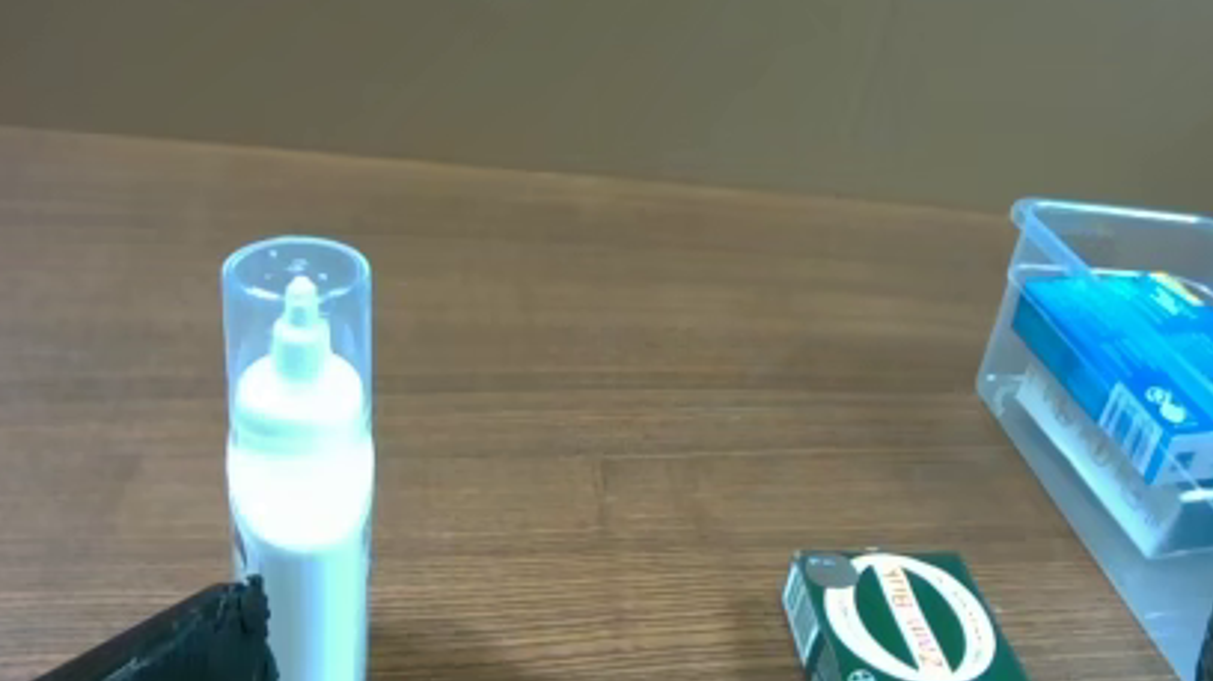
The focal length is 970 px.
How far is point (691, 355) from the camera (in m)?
0.47
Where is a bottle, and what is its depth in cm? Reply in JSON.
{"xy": [301, 456], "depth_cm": 19.9}
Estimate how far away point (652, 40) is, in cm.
58.6
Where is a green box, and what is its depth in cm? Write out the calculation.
Pixel: (914, 673)
Edges: (801, 657), (1009, 645)
Span in the image = √((1009 - 801)² + (657 - 645)²) = 208 px
True span ≈ 6.6 cm
Distance = focal length × true span / span in the image = 970 × 6.6 / 208 = 30.8 cm
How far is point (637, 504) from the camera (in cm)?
36.8
